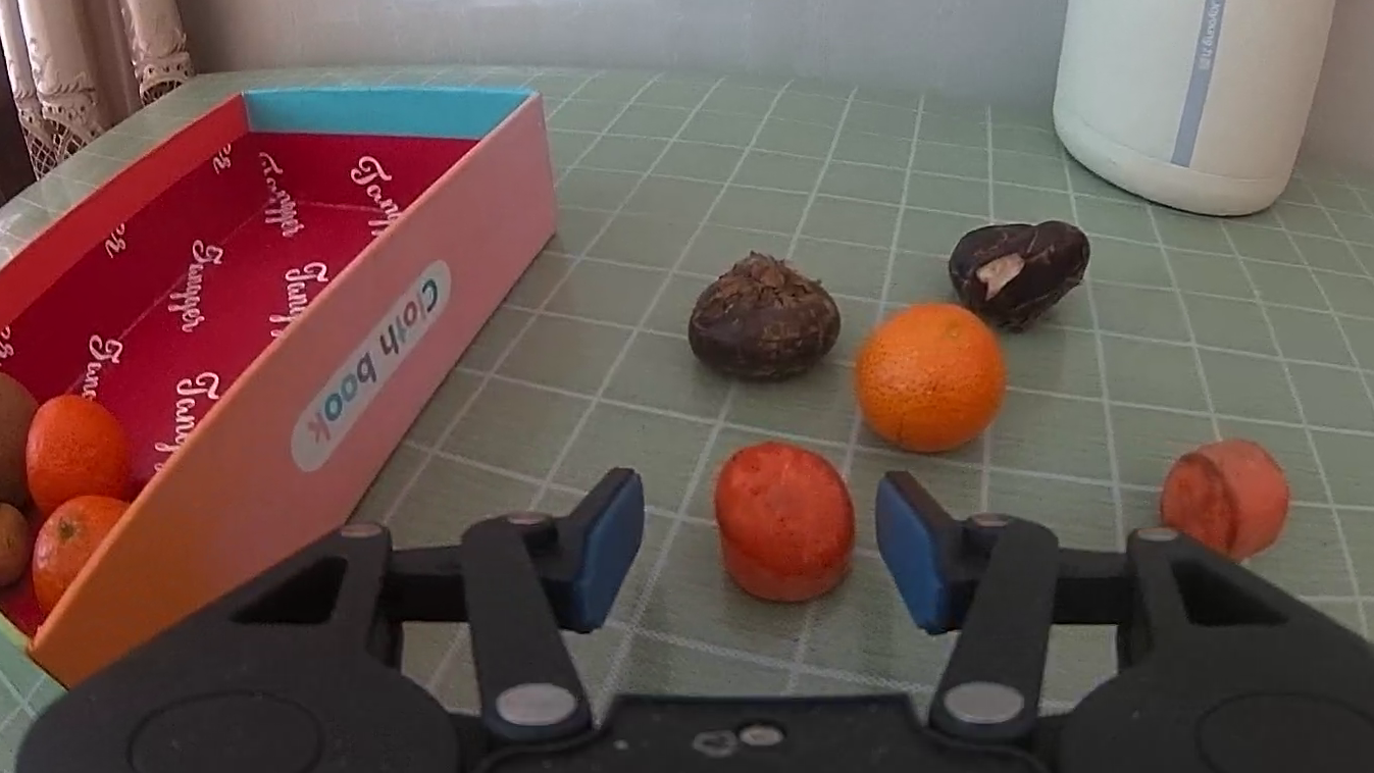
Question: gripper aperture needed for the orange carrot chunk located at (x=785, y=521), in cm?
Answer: That'd be about 2.8 cm.

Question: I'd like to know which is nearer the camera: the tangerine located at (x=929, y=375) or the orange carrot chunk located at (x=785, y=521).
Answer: The orange carrot chunk sits closer.

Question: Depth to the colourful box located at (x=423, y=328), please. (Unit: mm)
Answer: Its depth is about 193 mm.

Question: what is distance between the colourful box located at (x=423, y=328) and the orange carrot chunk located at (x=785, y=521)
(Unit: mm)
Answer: About 113 mm.

